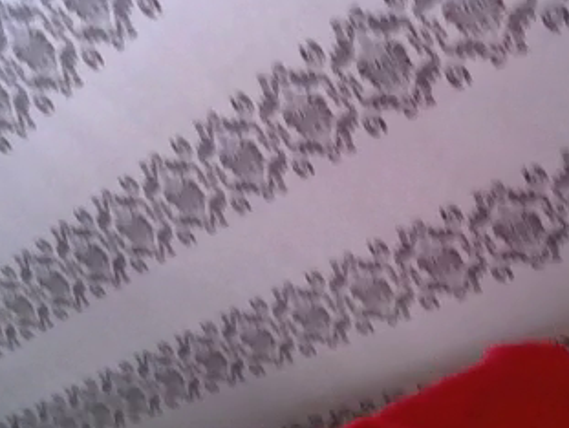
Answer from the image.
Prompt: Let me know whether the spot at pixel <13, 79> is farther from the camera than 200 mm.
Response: yes

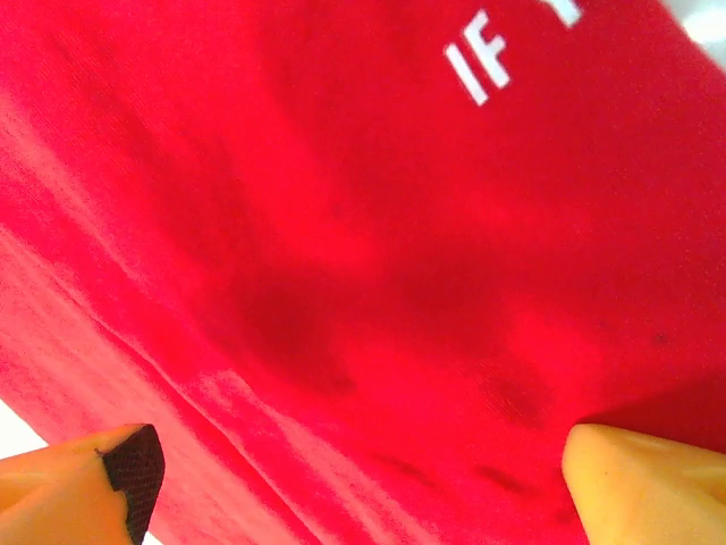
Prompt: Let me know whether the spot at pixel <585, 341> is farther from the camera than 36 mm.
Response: yes

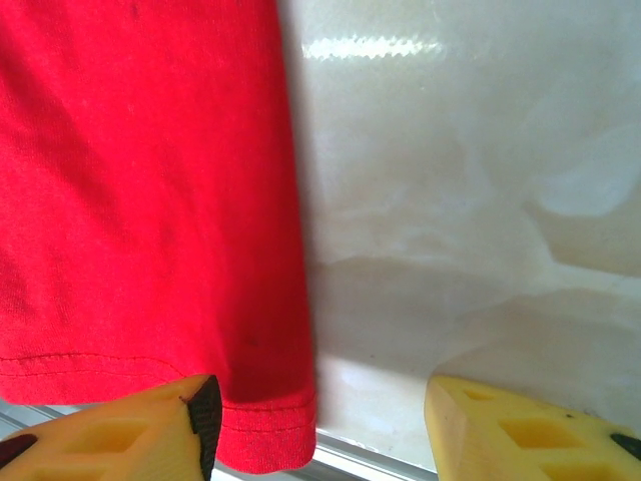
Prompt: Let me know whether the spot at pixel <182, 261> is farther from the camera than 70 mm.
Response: yes

